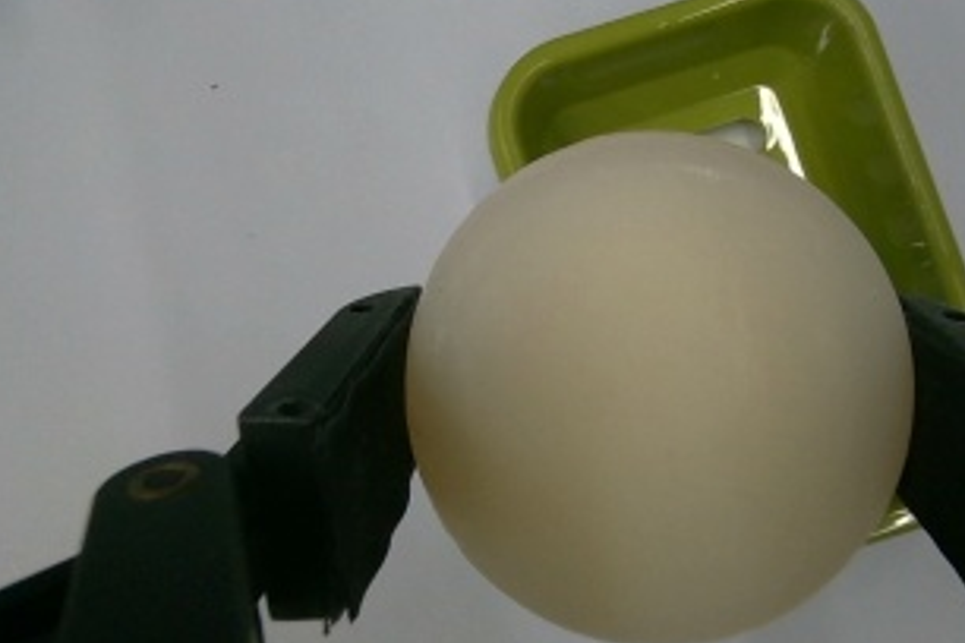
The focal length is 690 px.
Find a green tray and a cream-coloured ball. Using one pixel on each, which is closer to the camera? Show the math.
Green tray: at (748, 61), depth: about 17.6 cm
Cream-coloured ball: at (660, 382), depth: about 7.3 cm
Comparison: 7.3 < 17.6
Closer to the camera: cream-coloured ball
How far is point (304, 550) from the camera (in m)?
0.07
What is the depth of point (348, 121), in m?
0.20
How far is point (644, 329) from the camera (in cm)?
7.3
